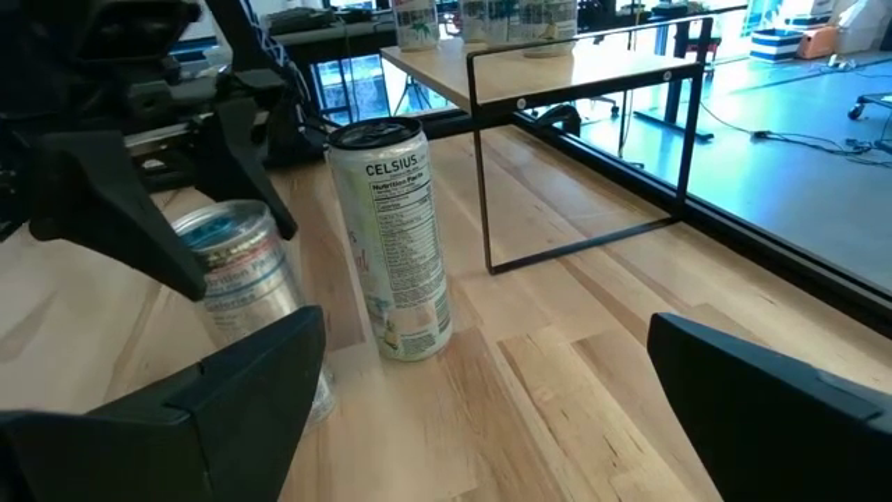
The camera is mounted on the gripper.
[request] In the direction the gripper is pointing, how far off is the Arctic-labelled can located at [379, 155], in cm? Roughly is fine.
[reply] ~14 cm
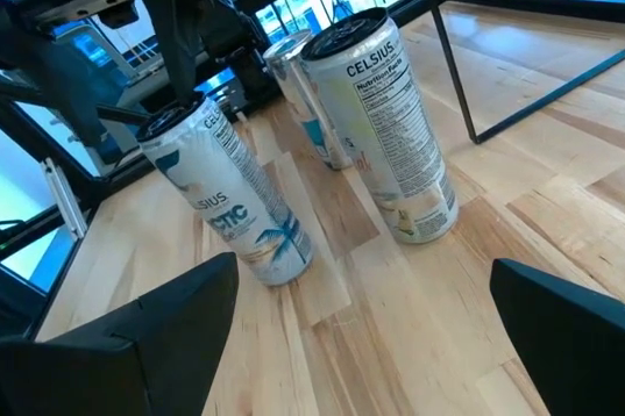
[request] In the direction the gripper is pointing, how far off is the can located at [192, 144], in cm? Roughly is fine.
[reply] ~13 cm
